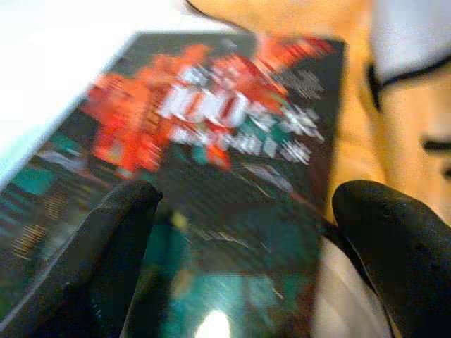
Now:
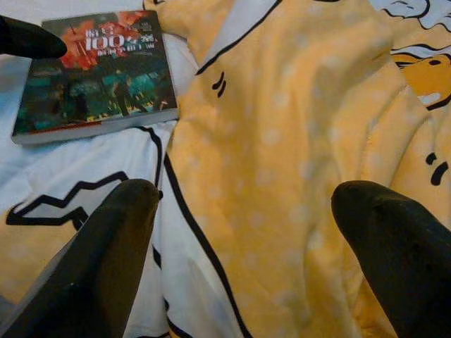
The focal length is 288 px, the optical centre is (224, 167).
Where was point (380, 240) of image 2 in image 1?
on the gripper
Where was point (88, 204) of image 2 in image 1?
out of view
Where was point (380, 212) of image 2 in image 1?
on the gripper
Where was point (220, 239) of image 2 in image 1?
out of view
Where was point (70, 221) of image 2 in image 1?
out of view
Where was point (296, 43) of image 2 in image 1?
out of view
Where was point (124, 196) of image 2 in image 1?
on the gripper
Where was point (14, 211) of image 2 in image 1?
out of view
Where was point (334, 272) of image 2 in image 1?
out of view
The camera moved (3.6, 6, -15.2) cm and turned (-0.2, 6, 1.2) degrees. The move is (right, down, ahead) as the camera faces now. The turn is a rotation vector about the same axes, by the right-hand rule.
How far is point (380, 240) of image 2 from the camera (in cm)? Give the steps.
Same point in image 1: it moves with the camera, so can't triangulate
Depth by eye ≈ 7.8 cm
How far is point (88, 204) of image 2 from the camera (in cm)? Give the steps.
Same point in image 1: out of view, so can't triangulate
Depth by eye ≈ 20.4 cm
